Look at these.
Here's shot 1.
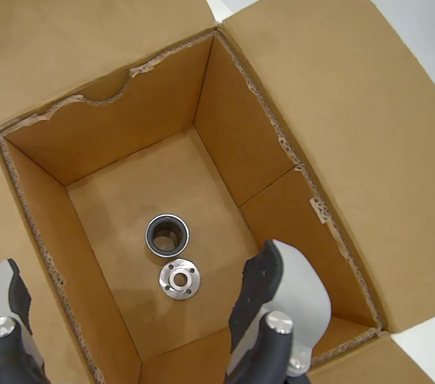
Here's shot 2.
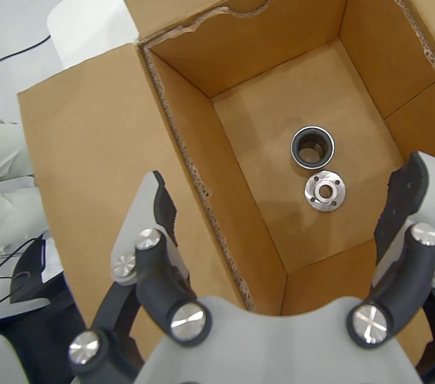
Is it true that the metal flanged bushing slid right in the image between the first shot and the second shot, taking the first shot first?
yes
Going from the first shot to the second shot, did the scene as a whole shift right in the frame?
yes
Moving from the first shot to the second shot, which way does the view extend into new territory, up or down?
down
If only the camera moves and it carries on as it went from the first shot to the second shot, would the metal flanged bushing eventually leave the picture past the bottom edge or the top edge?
the top edge
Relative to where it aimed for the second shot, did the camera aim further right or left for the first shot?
right
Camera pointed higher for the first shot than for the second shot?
yes
